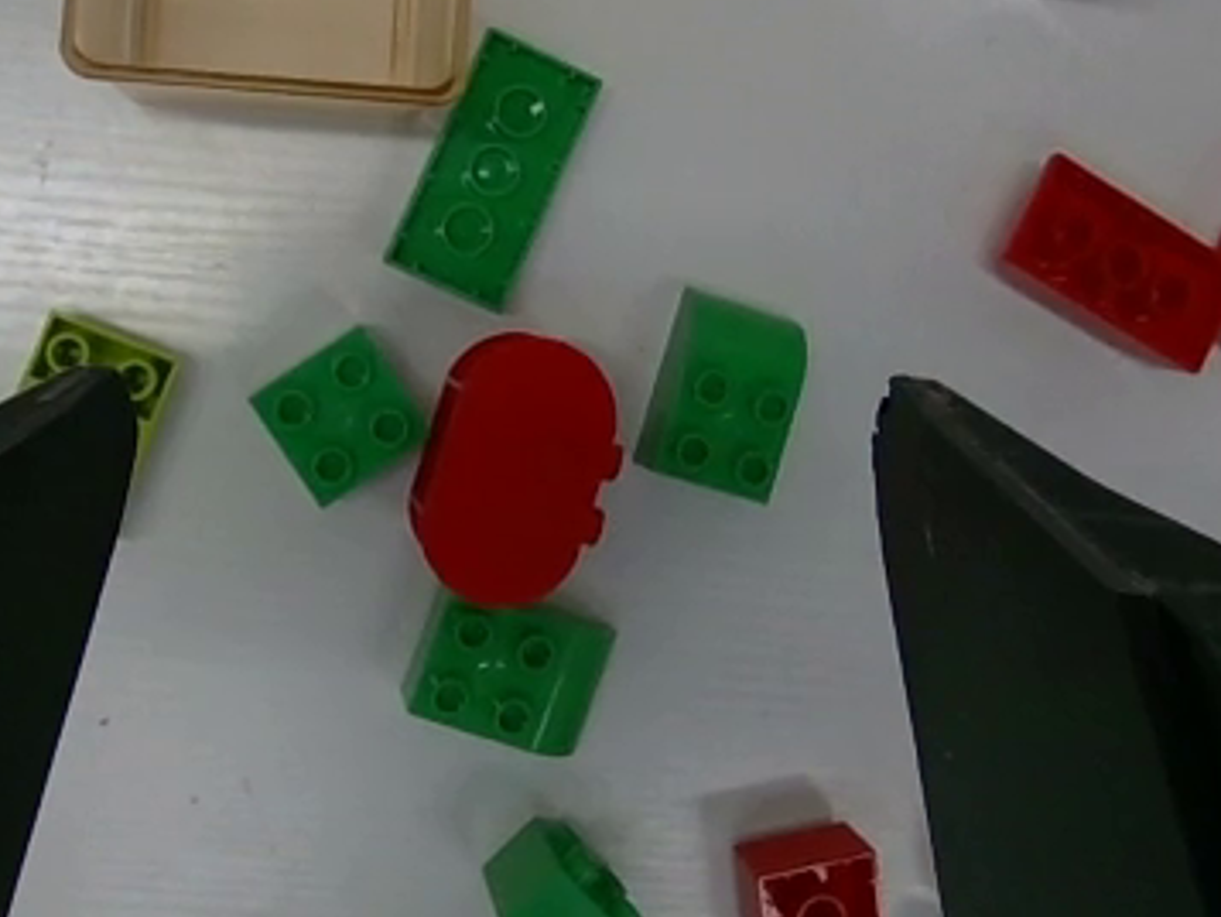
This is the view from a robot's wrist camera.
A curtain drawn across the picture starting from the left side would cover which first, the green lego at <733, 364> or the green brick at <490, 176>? the green brick
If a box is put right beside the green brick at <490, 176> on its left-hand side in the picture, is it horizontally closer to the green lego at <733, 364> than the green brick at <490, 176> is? no
